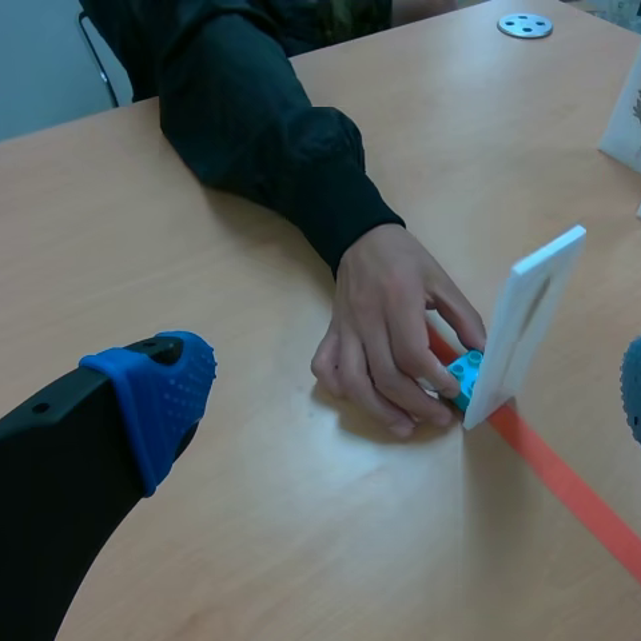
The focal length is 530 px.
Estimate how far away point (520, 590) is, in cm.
27.3
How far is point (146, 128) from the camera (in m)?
0.54
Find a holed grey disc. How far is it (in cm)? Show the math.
Location: (526, 24)
Edges: (497, 26), (552, 26)
Apparent size = 552 − 497 = 55 px
Real size ≈ 7.8 cm
Depth = focal length × real size / apparent size = 530 × 7.8 / 55 = 75.2 cm
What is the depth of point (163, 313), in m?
0.39
